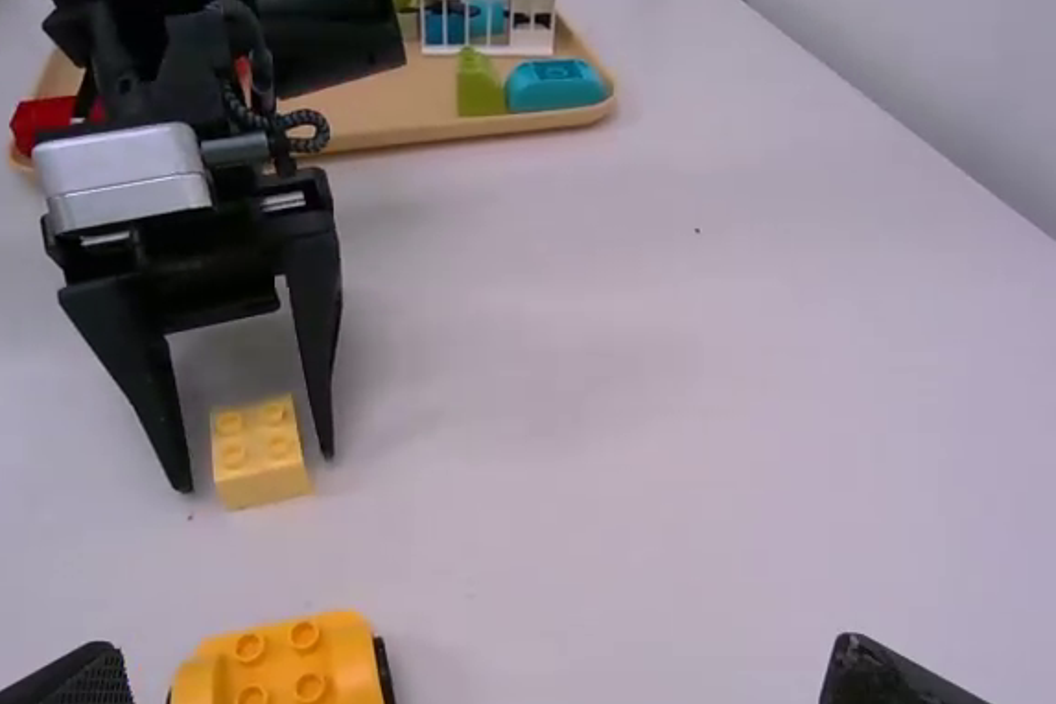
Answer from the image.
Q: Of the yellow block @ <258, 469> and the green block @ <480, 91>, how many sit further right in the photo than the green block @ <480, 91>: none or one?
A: none
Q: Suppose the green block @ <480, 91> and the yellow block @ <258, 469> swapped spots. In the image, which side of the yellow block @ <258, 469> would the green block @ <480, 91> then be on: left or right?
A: left
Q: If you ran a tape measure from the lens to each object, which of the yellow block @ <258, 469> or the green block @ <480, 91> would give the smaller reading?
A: the yellow block
